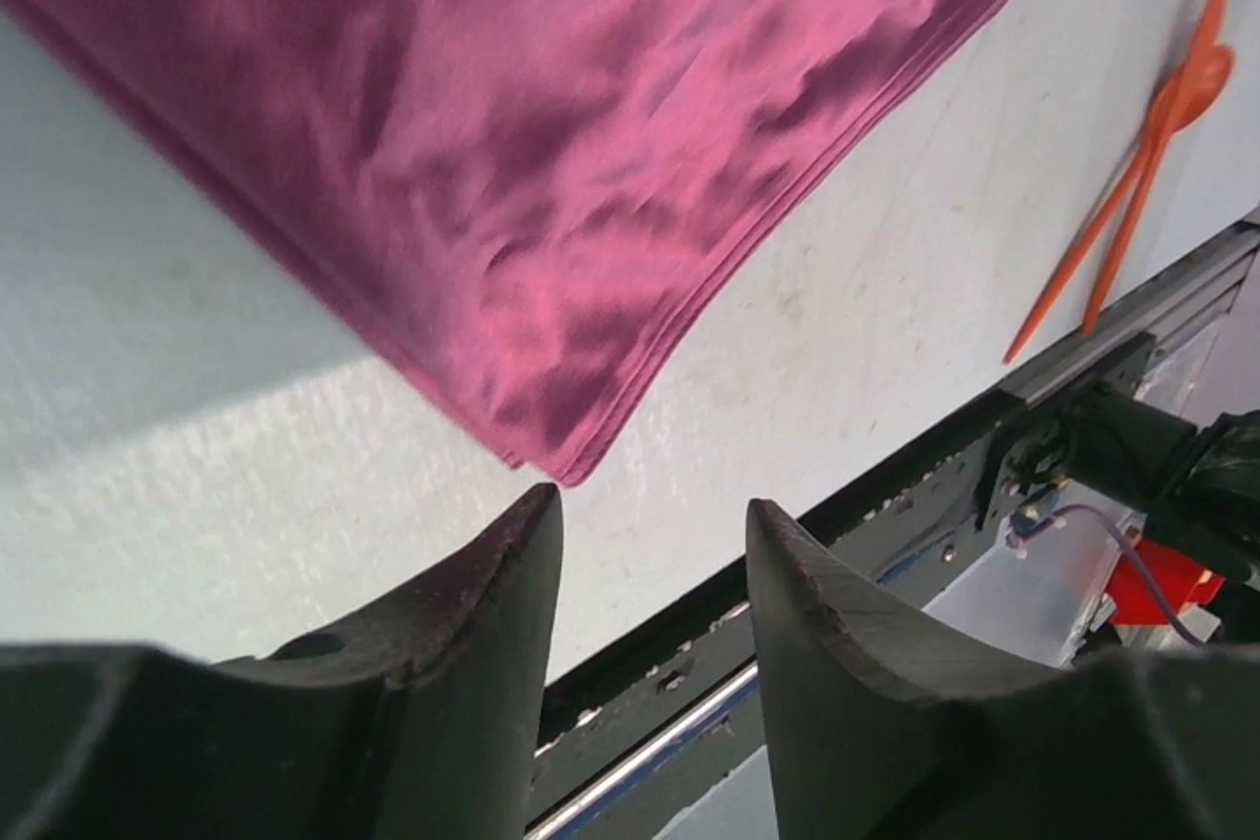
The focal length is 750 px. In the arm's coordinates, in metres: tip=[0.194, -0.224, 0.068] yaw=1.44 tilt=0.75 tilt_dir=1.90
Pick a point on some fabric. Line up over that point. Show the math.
Fabric: pixel (515, 167)
Going straight down, the gripper lands at: (523, 414)
Offset right in the image ≈ 0.009 m
Offset up in the image ≈ 0.056 m
Image right, in the arm's axes = (cos(yaw), sin(yaw)) = (cos(1.44), sin(1.44)) = (0.130, 0.991)
Image up, in the arm's axes = (-sin(yaw), cos(yaw)) = (-0.991, 0.130)
Move = offset right · image right + offset up · image up = 0.009 · (0.130, 0.991) + 0.056 · (-0.991, 0.130) = (-0.054, 0.016) m
New position = tip + move = (0.194, -0.224) + (-0.054, 0.016) = (0.140, -0.208) m
Distance to move = √((-0.054)² + 0.016²) = 0.056 m
Lined up to begin with (within 0.02 m)? 0.056 ≥ 0.02, so no
